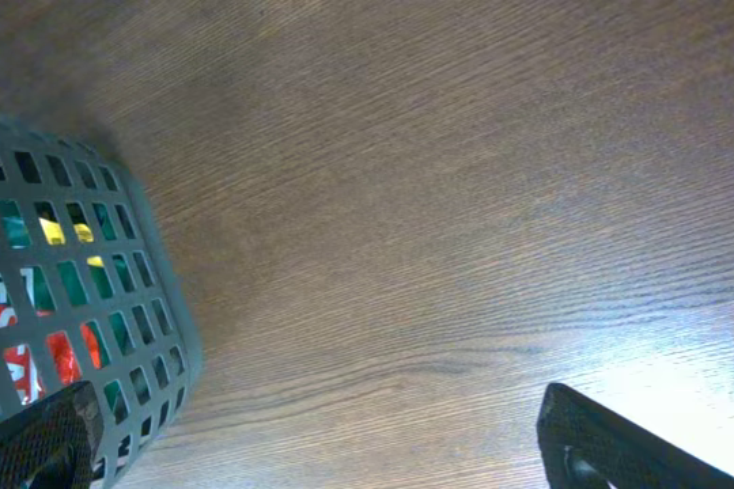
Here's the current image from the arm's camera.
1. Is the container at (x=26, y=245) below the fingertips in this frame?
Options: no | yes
no
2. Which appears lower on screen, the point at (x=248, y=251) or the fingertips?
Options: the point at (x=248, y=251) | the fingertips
the fingertips
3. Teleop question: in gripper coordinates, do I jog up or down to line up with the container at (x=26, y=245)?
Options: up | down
down
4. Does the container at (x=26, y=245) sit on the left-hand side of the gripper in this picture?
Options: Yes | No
Yes
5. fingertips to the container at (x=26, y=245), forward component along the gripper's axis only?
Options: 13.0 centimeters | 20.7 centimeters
13.0 centimeters
